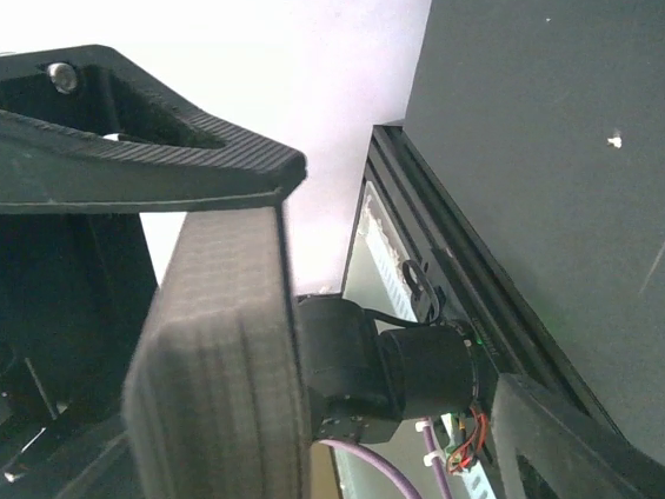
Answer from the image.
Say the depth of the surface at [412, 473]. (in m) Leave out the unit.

0.460

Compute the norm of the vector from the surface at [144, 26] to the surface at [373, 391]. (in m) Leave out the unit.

0.403

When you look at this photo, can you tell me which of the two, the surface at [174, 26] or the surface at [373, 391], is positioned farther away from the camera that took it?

surface at [174, 26]

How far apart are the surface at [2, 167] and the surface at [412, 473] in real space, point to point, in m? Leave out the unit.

0.470

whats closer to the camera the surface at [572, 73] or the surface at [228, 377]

surface at [228, 377]

